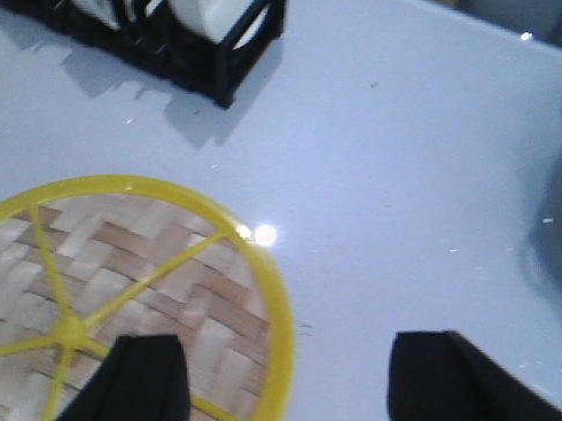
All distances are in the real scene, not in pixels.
**Let me check the distance from pixel (x=178, y=359) to pixel (x=21, y=301). Use a full sentence.**
Measured point to point, pixel (x=178, y=359) and pixel (x=21, y=301) are 0.214 metres apart.

**Work out how far pixel (x=258, y=29) is from the camera's viewpoint. Tell me briefly.**
Pixel (x=258, y=29) has a depth from the camera of 0.555 metres.

**pixel (x=178, y=359) or pixel (x=501, y=84) nearer to camera
Use a full sentence.**
Of pixel (x=501, y=84) and pixel (x=178, y=359), the one nearer the lens is pixel (x=178, y=359).

**Who is nearer to the camera, pixel (x=529, y=356) or pixel (x=157, y=325)? Use a full sentence.**
Between pixel (x=157, y=325) and pixel (x=529, y=356), the nearer to the camera turns out to be pixel (x=157, y=325).

